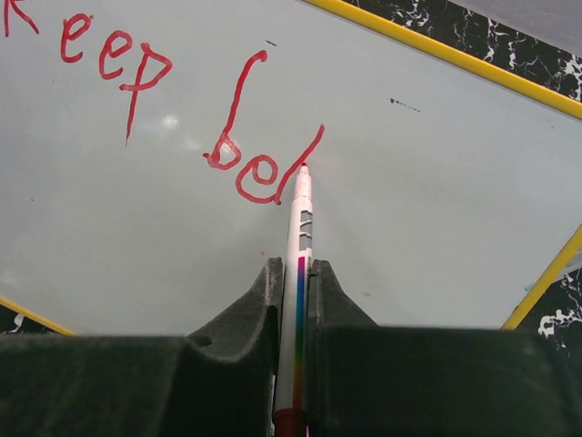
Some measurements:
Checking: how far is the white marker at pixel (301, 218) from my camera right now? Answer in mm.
164
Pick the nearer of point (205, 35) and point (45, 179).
point (205, 35)
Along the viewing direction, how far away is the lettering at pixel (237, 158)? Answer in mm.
216
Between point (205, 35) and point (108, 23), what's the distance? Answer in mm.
54
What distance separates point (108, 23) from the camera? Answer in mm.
209
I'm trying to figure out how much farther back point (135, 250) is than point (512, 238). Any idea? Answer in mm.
66
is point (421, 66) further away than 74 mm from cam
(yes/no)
Yes
